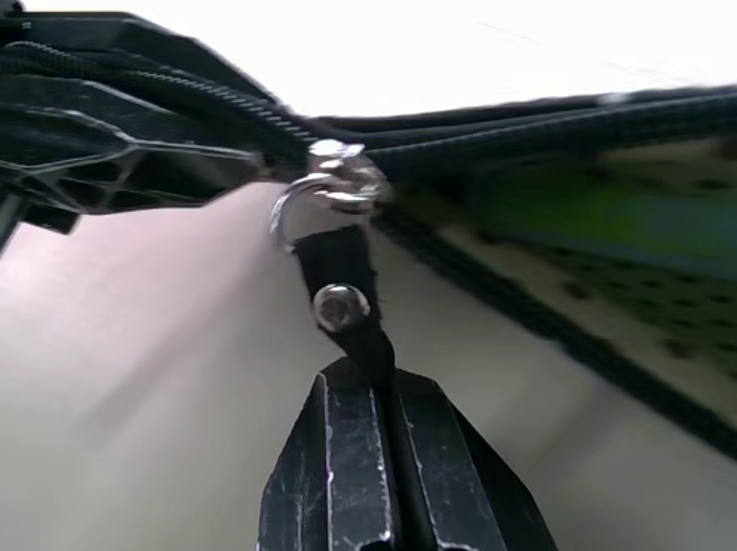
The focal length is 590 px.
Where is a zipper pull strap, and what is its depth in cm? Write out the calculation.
Location: (352, 294)
Edge pixels: (328, 233), (359, 366)
Apparent size = √((359 − 328)² + (366 − 233)²) = 137 px
Physical size ≈ 2.0 cm
Depth = focal length × physical size / apparent size = 590 × 2.0 / 137 = 8.6 cm
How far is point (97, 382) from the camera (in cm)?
17.6
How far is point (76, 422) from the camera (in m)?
0.17
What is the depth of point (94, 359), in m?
0.18
